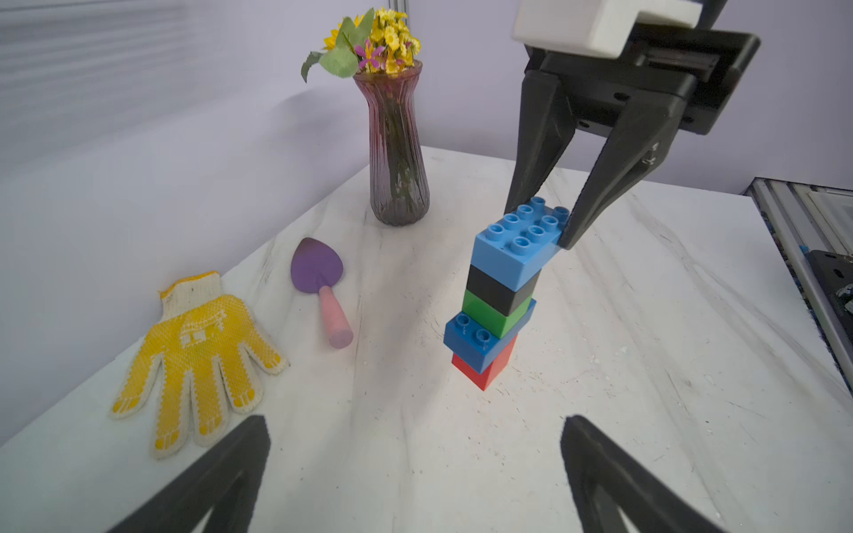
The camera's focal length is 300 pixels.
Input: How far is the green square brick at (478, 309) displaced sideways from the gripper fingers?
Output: Looks like 3.6 centimeters to the right.
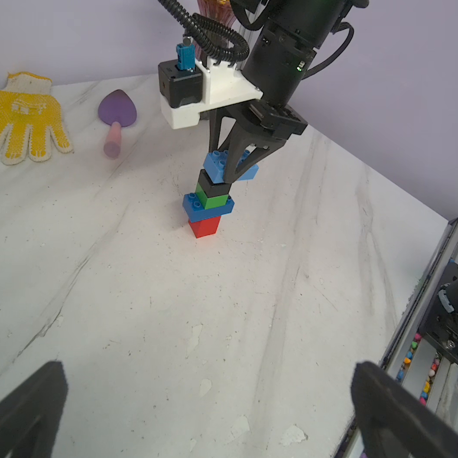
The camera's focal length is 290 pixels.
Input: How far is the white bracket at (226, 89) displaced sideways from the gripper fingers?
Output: Looks like 1.2 centimeters to the right.
